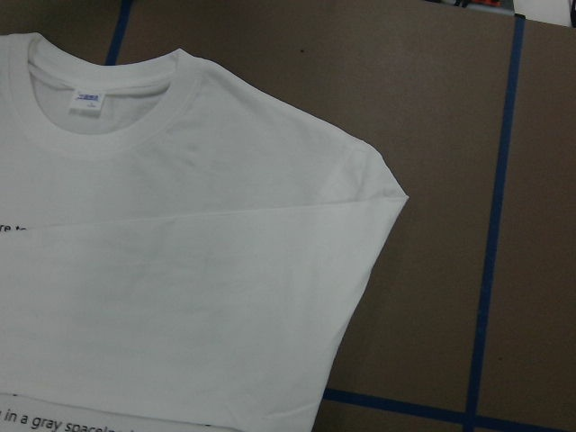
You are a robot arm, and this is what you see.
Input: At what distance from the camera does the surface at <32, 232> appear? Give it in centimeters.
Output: Roughly 38.6 centimeters.
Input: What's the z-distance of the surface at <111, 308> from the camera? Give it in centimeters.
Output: 37.5 centimeters from the camera.
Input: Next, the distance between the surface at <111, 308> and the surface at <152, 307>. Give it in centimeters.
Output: My estimate is 3.7 centimeters.
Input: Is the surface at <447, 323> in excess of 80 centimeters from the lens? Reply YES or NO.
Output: NO
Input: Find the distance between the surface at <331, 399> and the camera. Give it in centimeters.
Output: 36.8 centimeters.
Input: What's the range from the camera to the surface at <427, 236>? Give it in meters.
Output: It's roughly 0.394 meters from the lens.
